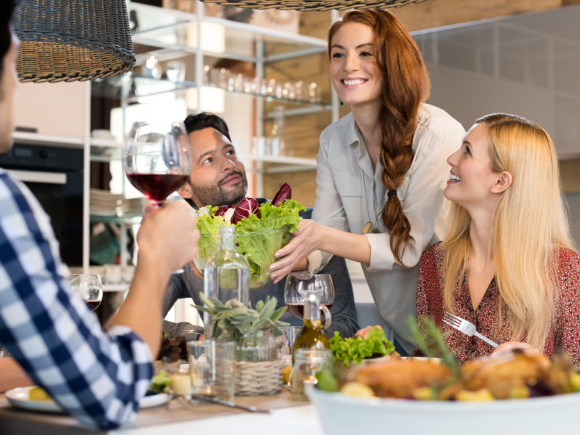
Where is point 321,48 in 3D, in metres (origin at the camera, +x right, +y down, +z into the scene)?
(0.23, -1.21, 5.31)

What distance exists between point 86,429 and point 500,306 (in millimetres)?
1276

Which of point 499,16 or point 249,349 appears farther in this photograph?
point 499,16

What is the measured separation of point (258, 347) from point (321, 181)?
130cm

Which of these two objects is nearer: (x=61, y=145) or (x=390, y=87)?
(x=390, y=87)

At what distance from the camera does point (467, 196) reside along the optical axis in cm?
210

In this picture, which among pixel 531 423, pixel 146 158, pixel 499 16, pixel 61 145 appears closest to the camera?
pixel 531 423

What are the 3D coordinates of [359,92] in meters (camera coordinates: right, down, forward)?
(0.22, -0.39, 2.28)

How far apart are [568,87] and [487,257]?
8.73ft

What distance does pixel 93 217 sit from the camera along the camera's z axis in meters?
4.25

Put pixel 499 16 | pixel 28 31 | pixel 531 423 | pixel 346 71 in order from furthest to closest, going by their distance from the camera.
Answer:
1. pixel 499 16
2. pixel 346 71
3. pixel 28 31
4. pixel 531 423

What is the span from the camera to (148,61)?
4460mm

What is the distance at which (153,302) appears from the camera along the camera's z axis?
1.08 meters

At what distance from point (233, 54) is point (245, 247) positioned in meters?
3.71

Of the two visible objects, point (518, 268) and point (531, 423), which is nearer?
point (531, 423)

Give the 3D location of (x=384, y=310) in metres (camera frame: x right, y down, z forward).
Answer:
(0.30, 0.30, 2.39)

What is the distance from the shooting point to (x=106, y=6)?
5.38 ft

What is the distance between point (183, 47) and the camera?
15.3ft

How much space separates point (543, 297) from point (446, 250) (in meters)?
0.36

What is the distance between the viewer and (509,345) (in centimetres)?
150

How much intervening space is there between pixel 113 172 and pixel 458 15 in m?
2.64

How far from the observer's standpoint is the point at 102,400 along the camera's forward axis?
92cm

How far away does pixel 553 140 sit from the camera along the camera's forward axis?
172 inches
